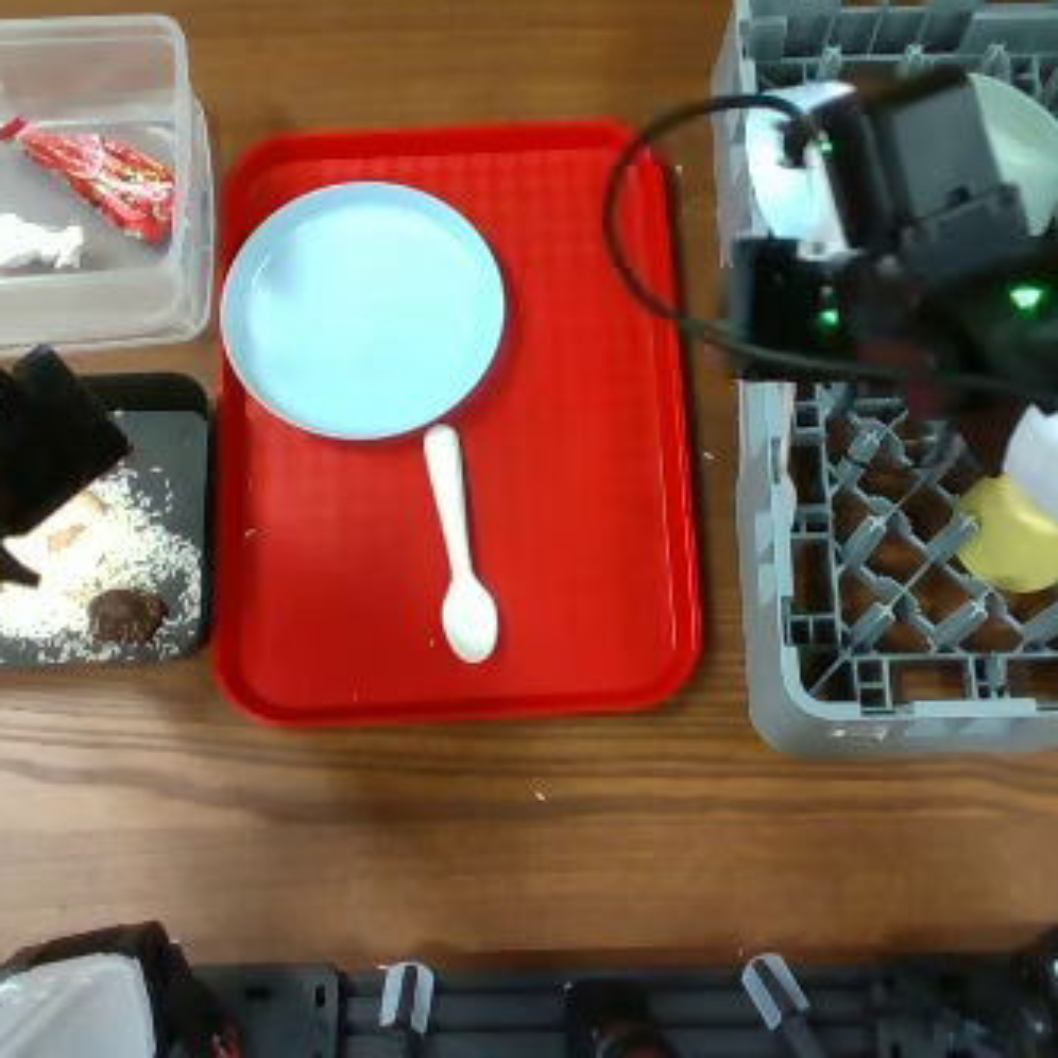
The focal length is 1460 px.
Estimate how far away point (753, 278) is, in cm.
66.2
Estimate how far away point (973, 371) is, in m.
0.51
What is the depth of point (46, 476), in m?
0.67
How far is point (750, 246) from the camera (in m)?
0.66
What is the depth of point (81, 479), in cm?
67.0
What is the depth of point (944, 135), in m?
0.54
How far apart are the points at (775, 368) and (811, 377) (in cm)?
1.9
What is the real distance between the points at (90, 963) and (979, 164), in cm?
51.8
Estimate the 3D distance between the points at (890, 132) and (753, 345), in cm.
14.8
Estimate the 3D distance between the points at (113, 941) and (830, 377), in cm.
43.1
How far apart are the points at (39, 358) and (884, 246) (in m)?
0.40
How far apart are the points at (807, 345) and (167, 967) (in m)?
0.42
